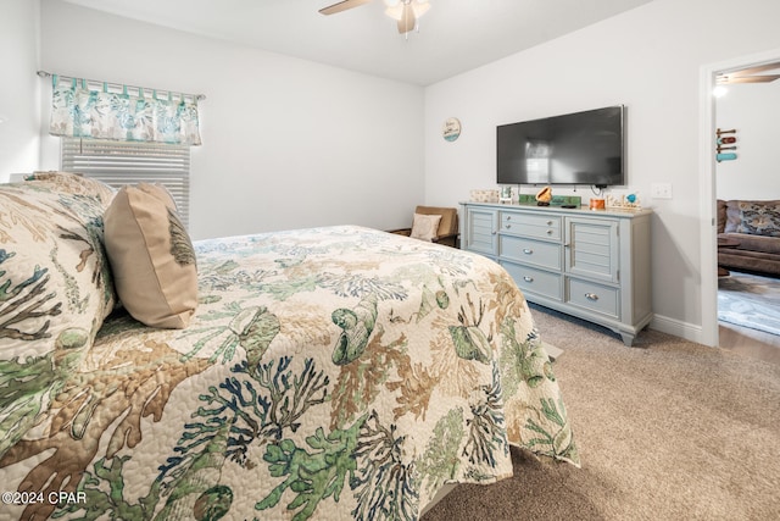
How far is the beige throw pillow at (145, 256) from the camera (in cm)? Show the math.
Edges: (134, 184), (170, 329)
Real size ≈ 36.1 cm
Apparent size = √((170 − 134)² + (329 − 184)²) = 149 px
Focal length ≈ 350 px
Distance = focal length × real size ÷ apparent size = 350 × 36.1 ÷ 149 = 84.8 cm
